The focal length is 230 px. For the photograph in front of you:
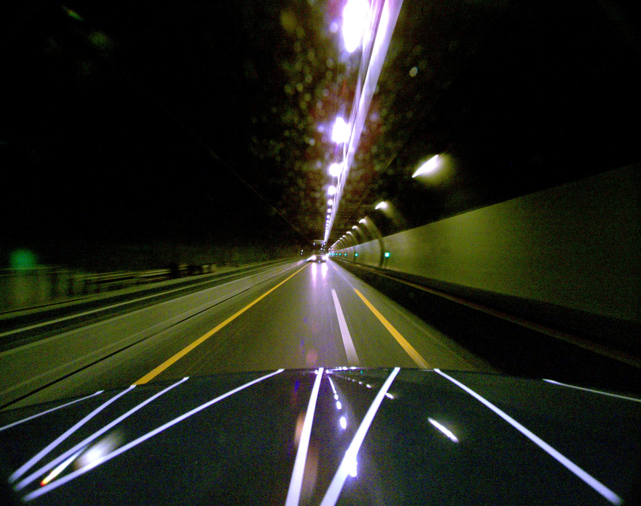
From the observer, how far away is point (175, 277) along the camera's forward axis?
14561mm

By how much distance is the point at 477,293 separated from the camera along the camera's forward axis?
8349mm

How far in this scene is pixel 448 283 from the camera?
34.6ft

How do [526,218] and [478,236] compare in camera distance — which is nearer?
[526,218]

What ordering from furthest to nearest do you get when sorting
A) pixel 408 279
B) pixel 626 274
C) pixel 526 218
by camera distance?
pixel 408 279 → pixel 526 218 → pixel 626 274

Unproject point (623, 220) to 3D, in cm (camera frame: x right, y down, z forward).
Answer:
(597, -70, 445)

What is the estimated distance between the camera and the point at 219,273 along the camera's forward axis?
1967 centimetres

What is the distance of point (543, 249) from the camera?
611 cm

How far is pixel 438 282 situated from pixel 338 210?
888cm

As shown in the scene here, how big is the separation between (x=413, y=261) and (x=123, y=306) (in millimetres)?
15087

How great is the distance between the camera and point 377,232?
23108 millimetres

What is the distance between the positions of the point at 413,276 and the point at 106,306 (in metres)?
15.1

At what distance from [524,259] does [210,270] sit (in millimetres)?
19084

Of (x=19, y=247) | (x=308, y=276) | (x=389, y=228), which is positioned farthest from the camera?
(x=389, y=228)

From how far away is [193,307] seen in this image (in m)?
5.84

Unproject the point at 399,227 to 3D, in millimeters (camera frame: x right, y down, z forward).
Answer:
(5740, -2052, 16652)

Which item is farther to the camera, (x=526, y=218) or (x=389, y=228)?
(x=389, y=228)

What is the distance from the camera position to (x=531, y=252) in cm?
650

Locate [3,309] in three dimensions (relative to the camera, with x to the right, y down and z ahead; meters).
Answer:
(-9.15, 1.56, 6.47)

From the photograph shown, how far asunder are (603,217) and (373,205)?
13.9m

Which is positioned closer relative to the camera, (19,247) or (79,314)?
(79,314)

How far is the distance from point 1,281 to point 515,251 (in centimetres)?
1525

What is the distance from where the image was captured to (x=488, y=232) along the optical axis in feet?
26.7
